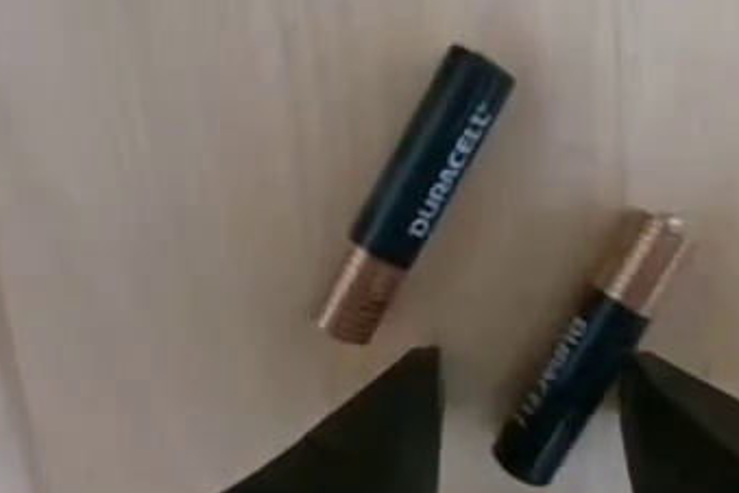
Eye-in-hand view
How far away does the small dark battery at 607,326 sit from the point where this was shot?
9.8 centimetres
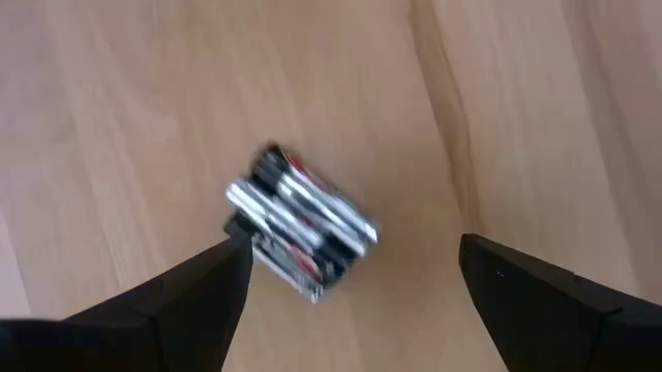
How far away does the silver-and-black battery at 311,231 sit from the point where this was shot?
11.3 centimetres
